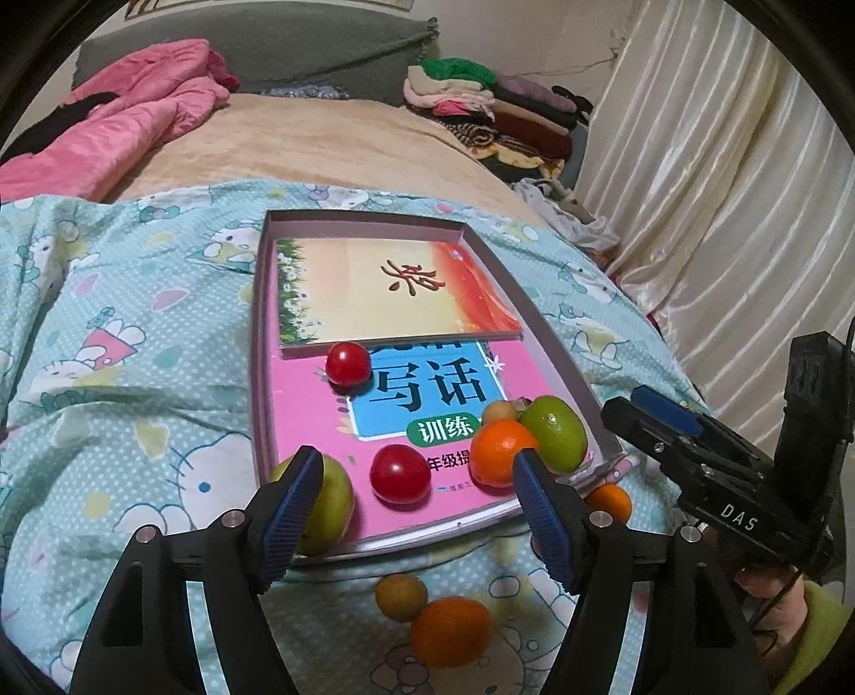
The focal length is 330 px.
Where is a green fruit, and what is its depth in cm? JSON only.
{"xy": [553, 423], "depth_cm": 19.0}
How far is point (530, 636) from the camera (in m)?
0.138
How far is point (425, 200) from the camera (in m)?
0.429
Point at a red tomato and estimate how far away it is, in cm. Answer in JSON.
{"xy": [399, 469], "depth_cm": 15.5}
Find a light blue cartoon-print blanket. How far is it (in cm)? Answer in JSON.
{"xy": [164, 363], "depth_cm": 15.8}
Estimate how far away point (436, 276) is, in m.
0.302
